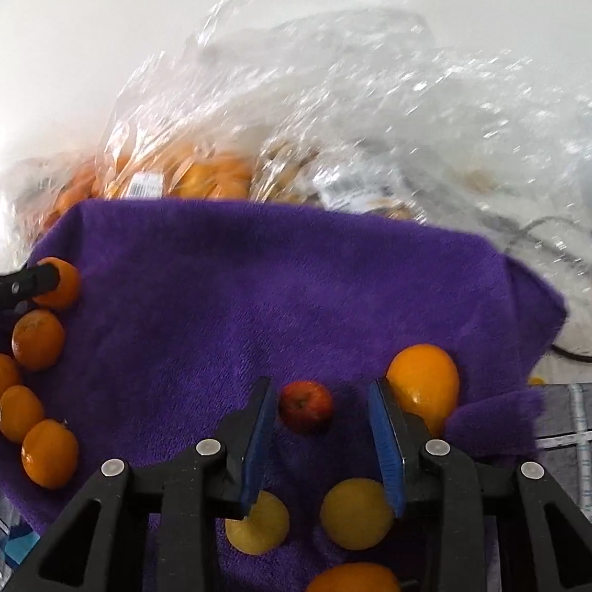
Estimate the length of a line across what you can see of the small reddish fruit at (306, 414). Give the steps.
True size ≈ 2.2 cm
Opposite edges: (306, 380), (306, 434)
Size in pixels = 434 - 380 = 54 px
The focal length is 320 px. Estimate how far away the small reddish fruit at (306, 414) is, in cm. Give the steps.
Distance from the camera = focal length * true size / size in pixels = 320 * 2.2 / 54 = 13.0 cm
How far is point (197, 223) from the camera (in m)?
0.193
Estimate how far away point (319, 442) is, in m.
0.126
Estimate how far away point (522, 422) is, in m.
0.081
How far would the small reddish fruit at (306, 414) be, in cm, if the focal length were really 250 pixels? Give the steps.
Distance from the camera = focal length * true size / size in pixels = 250 * 2.2 / 54 = 10.2 cm
